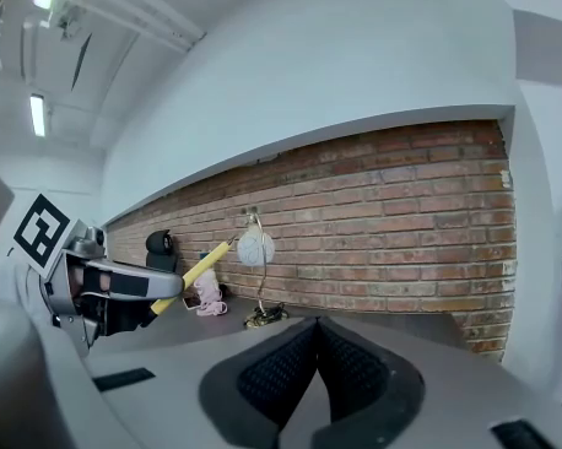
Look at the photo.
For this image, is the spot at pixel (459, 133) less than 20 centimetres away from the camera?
no
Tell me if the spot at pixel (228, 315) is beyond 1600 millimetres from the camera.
no
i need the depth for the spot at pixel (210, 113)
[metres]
Depth: 0.904 metres.
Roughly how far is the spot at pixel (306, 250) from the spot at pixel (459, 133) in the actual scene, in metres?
Approximately 0.738 metres.
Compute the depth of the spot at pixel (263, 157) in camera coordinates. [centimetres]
The depth is 86.8 centimetres.
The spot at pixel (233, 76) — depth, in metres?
0.826 metres from the camera.
